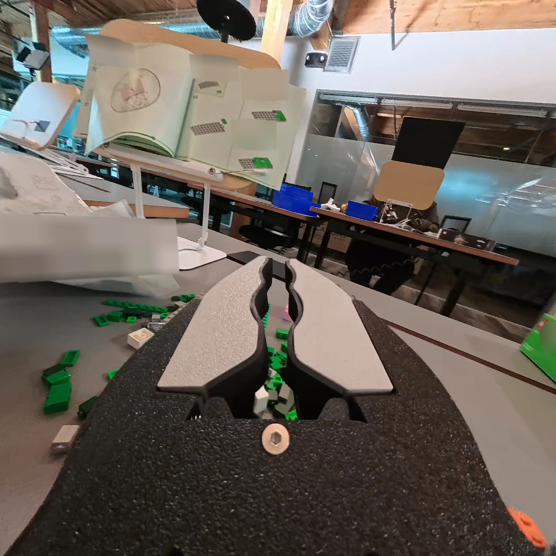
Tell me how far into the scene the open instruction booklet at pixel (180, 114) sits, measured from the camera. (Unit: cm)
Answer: I'd estimate 39.2 cm.
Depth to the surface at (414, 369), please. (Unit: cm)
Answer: Maybe 6.8 cm.
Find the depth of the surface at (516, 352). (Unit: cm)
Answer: That's 41.3 cm.
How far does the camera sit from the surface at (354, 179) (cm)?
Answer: 366.8 cm or so.
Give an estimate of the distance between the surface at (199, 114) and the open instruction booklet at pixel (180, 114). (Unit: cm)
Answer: I'd say 3.1 cm.
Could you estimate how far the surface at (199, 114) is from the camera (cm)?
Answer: Somewhere near 39.7 cm.
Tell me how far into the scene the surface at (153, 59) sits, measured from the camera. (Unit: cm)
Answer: Somewhere near 37.5 cm.
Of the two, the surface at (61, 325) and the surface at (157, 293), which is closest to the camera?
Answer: The surface at (61, 325) sits closer.
